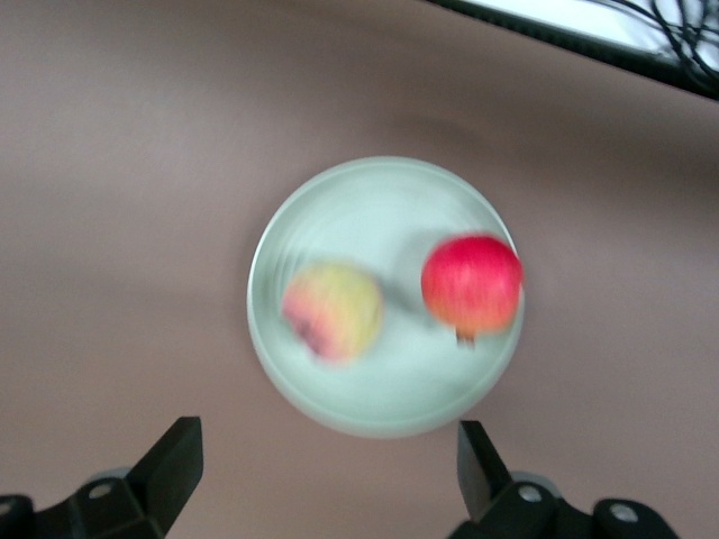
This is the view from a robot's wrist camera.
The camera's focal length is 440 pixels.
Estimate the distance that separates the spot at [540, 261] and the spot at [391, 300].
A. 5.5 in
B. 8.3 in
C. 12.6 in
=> A
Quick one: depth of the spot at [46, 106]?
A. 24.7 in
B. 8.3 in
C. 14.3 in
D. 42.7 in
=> C
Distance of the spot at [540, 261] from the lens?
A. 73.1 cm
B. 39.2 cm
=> B
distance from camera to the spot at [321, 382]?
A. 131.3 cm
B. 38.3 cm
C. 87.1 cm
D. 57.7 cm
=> B
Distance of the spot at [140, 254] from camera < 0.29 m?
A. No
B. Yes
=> A
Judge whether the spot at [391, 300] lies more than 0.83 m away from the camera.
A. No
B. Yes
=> A
